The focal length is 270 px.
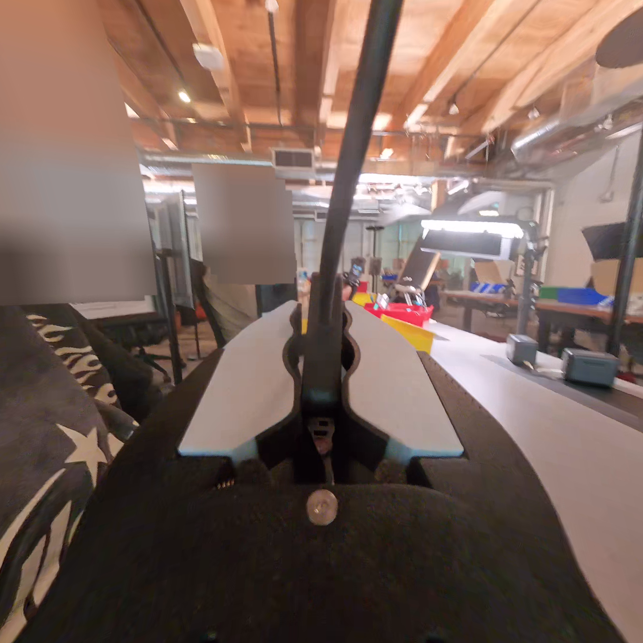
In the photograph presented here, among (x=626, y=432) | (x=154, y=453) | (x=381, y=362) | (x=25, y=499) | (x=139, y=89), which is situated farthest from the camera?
(x=139, y=89)

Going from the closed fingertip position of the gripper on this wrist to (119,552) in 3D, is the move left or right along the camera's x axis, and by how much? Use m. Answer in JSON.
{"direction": "left", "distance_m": 0.034}

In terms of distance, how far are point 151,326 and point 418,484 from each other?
8.728 feet

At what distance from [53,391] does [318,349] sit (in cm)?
27.6

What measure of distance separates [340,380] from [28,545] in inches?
8.95

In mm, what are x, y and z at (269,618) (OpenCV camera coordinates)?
(-7, 42, 38)

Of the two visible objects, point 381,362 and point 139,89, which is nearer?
point 381,362

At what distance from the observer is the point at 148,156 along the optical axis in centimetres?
419.5

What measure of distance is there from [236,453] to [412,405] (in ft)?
0.154

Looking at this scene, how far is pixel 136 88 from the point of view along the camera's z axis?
346.0cm

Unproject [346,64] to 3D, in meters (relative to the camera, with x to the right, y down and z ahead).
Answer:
(0.305, -3.145, 3.300)

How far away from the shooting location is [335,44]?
2.569 meters

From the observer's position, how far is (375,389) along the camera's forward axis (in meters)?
0.079

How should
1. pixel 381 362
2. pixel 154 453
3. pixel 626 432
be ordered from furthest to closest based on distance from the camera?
pixel 626 432
pixel 381 362
pixel 154 453

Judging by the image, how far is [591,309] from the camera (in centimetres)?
155.9

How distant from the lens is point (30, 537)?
16.5 cm

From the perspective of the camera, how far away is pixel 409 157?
4992 millimetres

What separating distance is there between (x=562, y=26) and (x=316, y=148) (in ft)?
10.296

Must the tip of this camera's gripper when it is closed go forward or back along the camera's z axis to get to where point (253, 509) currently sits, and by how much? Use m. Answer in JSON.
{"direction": "back", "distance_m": 0.095}

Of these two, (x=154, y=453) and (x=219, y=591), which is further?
(x=154, y=453)

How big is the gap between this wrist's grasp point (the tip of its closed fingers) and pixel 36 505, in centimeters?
22.5

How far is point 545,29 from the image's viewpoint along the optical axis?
2825 mm

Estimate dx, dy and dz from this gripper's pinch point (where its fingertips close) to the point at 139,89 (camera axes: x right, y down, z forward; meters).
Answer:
(-2.382, -3.026, 3.385)

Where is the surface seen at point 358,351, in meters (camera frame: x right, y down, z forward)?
(0.013, 0.010, 0.094)

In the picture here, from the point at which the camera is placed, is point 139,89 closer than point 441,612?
No

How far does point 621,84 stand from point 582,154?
254.3 cm

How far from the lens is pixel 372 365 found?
8.8 cm
